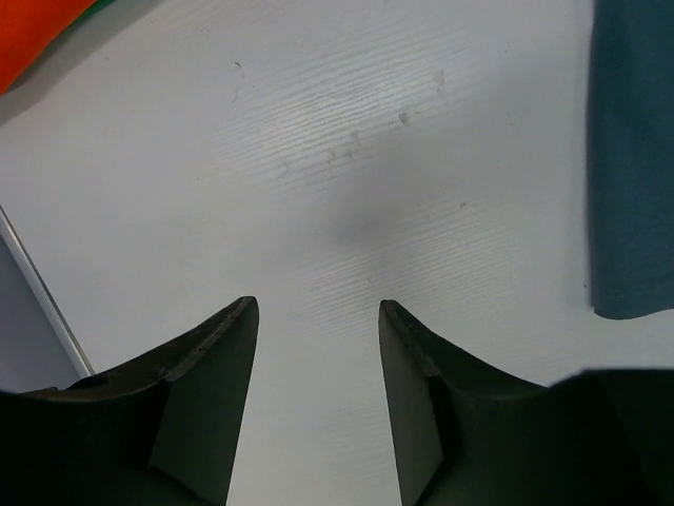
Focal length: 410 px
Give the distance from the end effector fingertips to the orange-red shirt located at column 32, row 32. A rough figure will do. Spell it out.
twenty-one centimetres

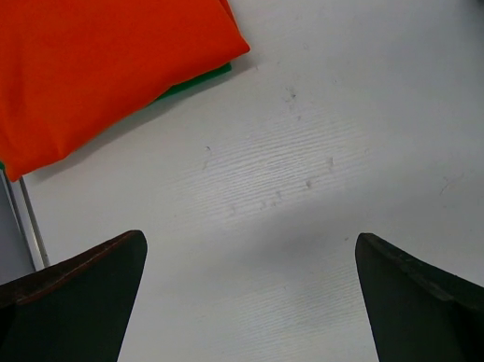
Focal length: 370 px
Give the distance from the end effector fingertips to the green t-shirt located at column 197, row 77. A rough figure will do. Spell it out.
twenty-four centimetres

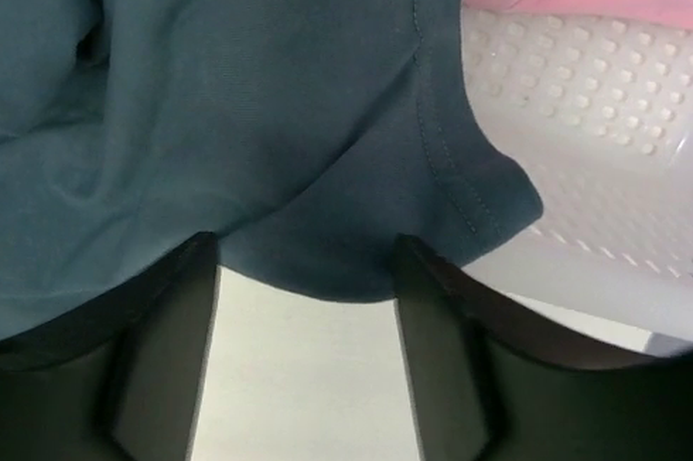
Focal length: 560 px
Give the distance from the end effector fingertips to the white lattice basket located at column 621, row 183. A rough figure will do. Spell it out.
nineteen centimetres

